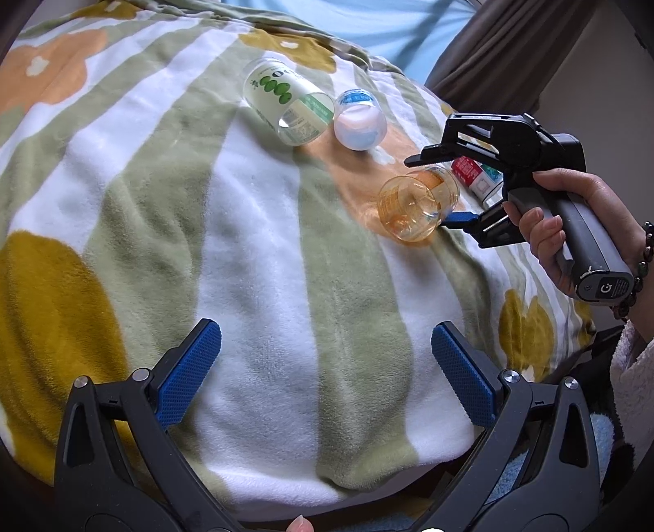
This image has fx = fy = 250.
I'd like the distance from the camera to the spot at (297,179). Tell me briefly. Somewhere near 8.1 inches.
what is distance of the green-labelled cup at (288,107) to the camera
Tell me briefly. Looks like 7.6 inches.
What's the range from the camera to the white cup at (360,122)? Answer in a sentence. I'd say 9.6 inches.
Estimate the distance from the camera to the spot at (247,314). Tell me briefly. Maybe 5.0 inches.
